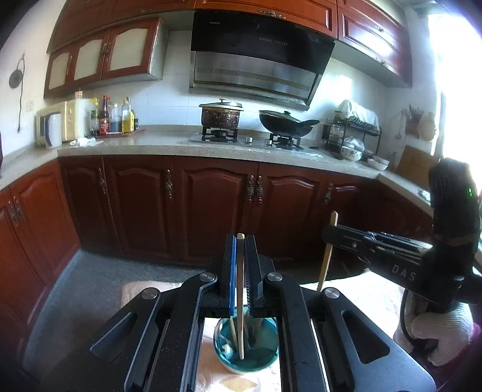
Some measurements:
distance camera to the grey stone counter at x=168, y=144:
76.4 cm
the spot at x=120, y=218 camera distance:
88.8 cm
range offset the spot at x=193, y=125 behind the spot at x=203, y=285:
115.2 cm
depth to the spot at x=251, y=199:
91.7 cm
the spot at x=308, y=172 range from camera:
88.4 cm
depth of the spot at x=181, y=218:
92.7 cm
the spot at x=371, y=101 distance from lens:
118.7 cm
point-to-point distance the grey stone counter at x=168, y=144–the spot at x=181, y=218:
38.5 cm
